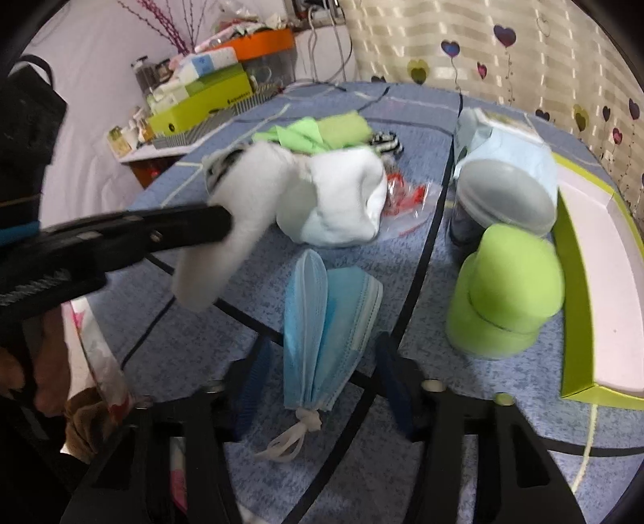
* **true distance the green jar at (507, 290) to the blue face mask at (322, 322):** 9 cm
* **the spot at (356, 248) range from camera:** 18 cm
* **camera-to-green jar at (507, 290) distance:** 8 cm
